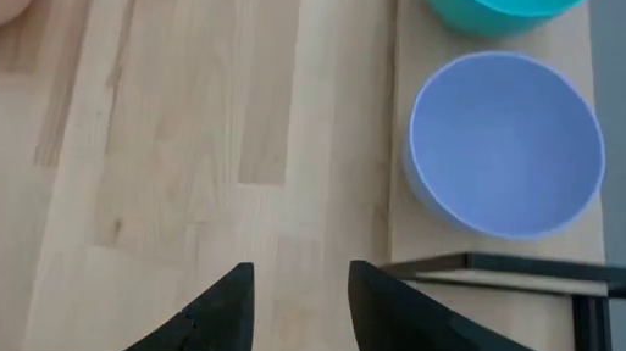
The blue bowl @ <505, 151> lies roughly 12.7 inches from the fingertips.
